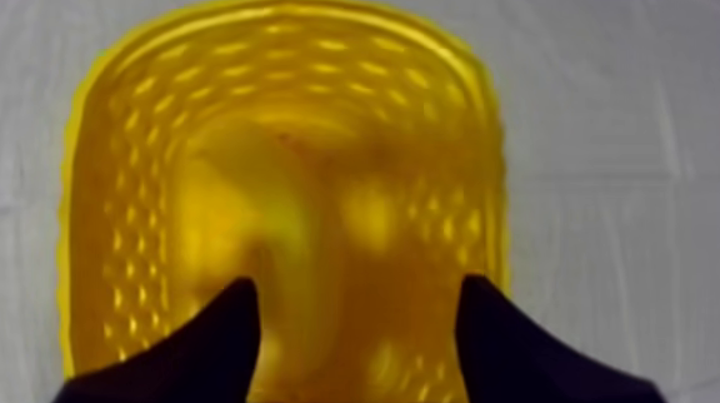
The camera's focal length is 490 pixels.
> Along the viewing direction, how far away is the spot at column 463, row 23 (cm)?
approximately 31.2 cm
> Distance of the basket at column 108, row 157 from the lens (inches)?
approximately 7.3 in
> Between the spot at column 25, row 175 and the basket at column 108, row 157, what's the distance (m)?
approximately 0.132 m
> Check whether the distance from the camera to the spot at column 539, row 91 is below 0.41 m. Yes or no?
yes
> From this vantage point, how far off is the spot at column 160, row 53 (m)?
approximately 0.183 m
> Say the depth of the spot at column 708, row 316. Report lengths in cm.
approximately 31.2 cm
